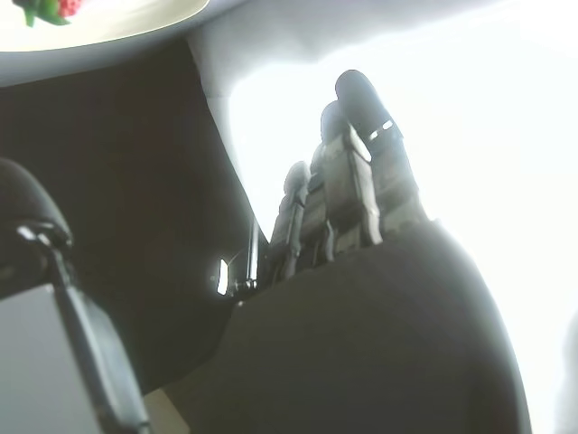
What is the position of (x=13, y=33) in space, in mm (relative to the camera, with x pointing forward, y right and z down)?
(256, -266, -178)

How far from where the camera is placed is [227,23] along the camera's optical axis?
1.612 ft

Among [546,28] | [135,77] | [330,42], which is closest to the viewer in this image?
[546,28]

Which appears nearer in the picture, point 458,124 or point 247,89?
point 458,124

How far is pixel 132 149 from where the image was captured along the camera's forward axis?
2.426 ft

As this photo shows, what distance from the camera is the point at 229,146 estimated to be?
0.638 m

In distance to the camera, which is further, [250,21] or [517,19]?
[250,21]

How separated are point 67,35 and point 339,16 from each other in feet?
0.995

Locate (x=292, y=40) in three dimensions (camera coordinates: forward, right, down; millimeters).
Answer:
(425, -24, -273)

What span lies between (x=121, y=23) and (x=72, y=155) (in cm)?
53.2

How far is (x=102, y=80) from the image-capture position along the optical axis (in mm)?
677

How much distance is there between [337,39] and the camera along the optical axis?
0.382 metres

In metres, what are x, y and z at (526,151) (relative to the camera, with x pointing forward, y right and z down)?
(0.307, 0.226, -0.083)

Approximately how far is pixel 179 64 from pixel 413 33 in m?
0.564

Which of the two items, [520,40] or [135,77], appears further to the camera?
[135,77]

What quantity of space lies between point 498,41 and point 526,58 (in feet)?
0.103

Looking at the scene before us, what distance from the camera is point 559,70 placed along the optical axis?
0.879 ft

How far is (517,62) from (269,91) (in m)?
0.349

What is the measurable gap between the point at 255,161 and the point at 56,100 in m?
0.495

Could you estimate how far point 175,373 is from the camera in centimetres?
102.5

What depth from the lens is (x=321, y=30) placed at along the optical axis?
39.0 cm

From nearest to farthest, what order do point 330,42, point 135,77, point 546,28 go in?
point 546,28, point 330,42, point 135,77

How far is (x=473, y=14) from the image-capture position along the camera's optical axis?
0.953 feet
